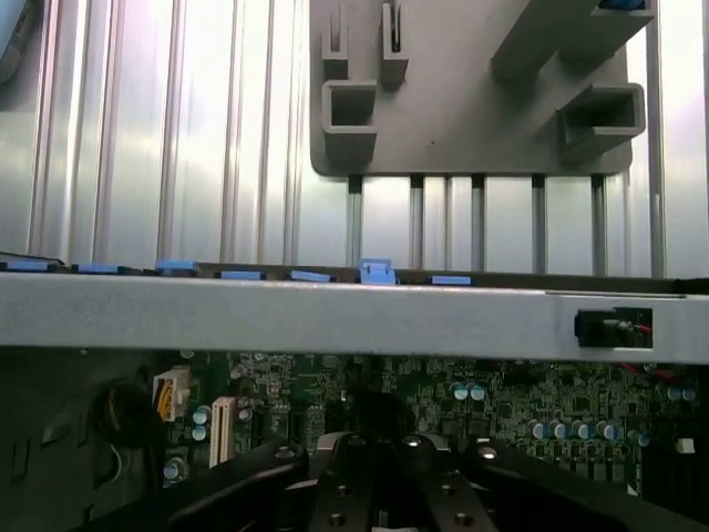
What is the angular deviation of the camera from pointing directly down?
6 deg.
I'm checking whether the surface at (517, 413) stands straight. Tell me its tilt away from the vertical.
89 deg.
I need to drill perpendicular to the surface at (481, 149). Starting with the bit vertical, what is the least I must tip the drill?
1 deg.
